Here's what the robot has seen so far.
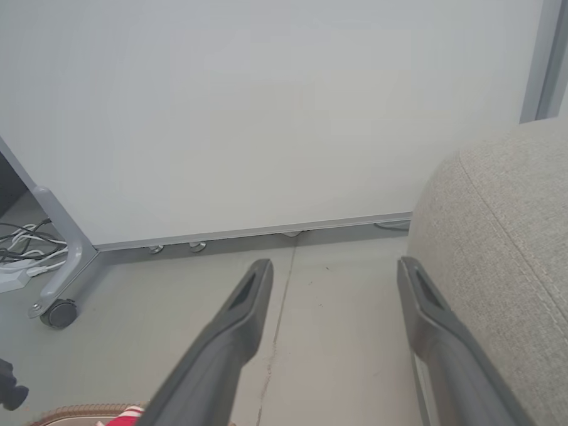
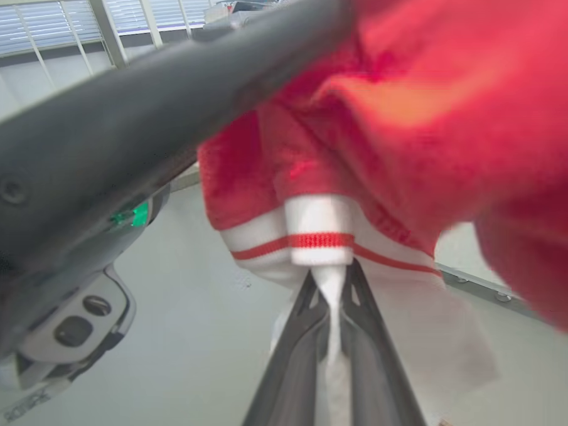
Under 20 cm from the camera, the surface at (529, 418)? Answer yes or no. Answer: No
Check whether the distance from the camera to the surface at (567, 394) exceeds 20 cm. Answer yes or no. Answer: Yes
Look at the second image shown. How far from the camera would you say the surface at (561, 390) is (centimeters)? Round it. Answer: 46
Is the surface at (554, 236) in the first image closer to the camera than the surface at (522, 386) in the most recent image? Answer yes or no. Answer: Yes
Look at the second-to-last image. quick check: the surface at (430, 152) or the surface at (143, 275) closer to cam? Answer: surface at (430, 152)
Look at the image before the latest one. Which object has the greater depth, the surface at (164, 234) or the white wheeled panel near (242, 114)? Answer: surface at (164, 234)
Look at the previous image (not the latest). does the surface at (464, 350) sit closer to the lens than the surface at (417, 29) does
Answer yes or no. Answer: Yes
